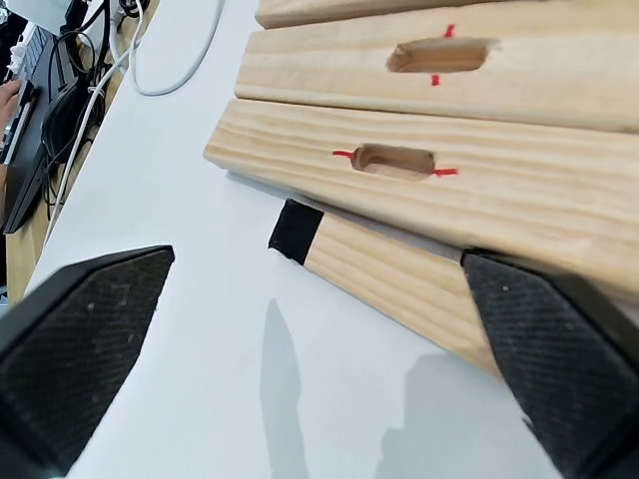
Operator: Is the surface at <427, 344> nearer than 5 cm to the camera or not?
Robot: nope
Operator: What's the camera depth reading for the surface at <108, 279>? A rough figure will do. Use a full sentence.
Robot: The camera sees the surface at <108, 279> at a depth of 7 cm.
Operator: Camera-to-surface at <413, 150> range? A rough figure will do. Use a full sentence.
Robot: The distance between the lens and the surface at <413, 150> is 10 cm.
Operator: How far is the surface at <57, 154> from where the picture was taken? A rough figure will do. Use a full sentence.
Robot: Looking through the camera, the surface at <57, 154> is about 37 cm away.
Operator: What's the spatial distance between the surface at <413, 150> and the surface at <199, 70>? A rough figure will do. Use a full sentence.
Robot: distance from the surface at <413, 150> to the surface at <199, 70> is roughly 20 cm
